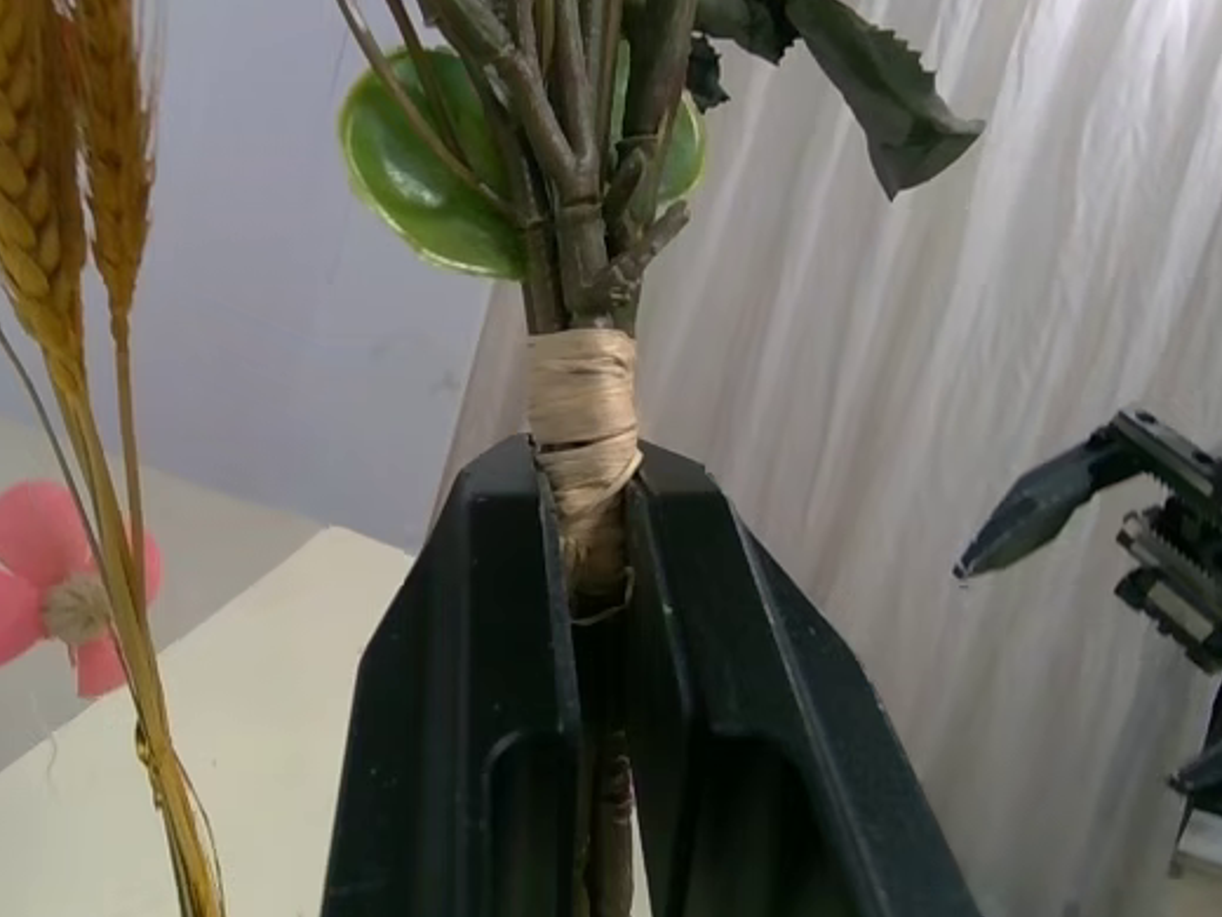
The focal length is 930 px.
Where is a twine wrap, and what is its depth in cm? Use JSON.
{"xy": [581, 407], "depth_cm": 9.0}
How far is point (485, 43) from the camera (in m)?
0.09
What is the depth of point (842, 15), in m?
0.12
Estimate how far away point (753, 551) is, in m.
0.08
